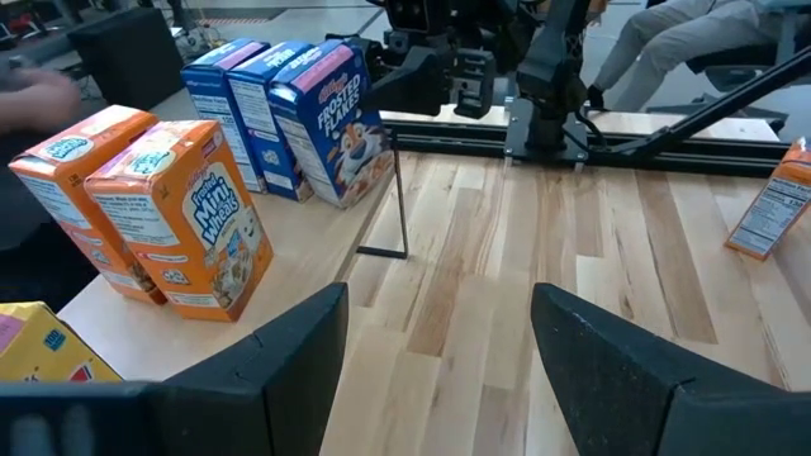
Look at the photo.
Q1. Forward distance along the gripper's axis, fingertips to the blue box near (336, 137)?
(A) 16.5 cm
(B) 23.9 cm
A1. B

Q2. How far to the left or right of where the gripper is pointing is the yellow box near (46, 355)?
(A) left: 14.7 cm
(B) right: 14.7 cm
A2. A

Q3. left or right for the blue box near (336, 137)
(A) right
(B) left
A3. B

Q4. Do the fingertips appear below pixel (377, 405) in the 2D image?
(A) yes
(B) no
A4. B

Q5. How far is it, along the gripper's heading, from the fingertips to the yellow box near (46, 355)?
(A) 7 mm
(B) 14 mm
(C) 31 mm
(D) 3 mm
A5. C

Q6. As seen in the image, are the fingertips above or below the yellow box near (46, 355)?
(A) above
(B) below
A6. A

